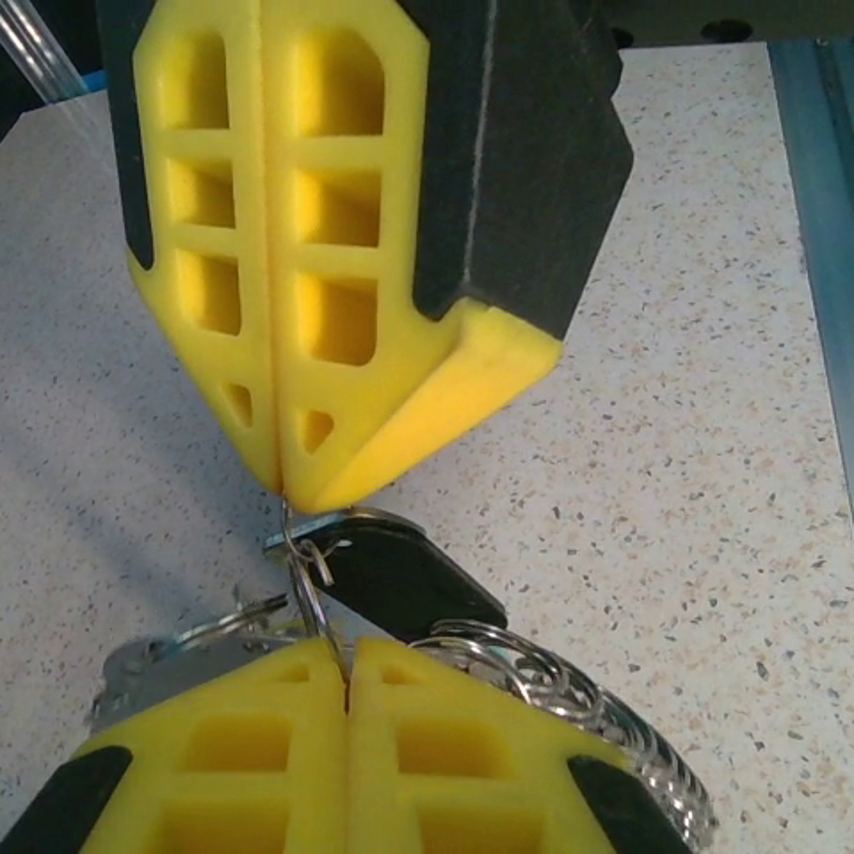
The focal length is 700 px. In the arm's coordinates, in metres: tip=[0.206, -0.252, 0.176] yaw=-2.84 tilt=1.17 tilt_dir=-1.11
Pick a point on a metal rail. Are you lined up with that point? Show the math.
Metal rail: pixel (838, 267)
Going straight down, the gripper lands at: (539, 847)
Error right in the image: about 0.158 m
Error up in the image: about 0.206 m
Image right, in the arm's axes = (cos(yaw), sin(yaw)) = (cos(-2.84), sin(-2.84)) = (-0.955, -0.297)
Image up, in the arm's axes = (-sin(yaw), cos(yaw)) = (0.297, -0.955)
Move = error right * image right + error up * image up = 0.158 * (-0.955, -0.297) + 0.206 * (0.297, -0.955) = (-0.090, -0.244) m
Goal = tip + move = (0.206, -0.252) + (-0.090, -0.244) = (0.116, -0.496) m
Length of the move = sqrt((-0.090)^2 + (-0.244)^2) = 0.260 m
Lined up (within 0.02 m)? 0.260 >= 0.02, so no
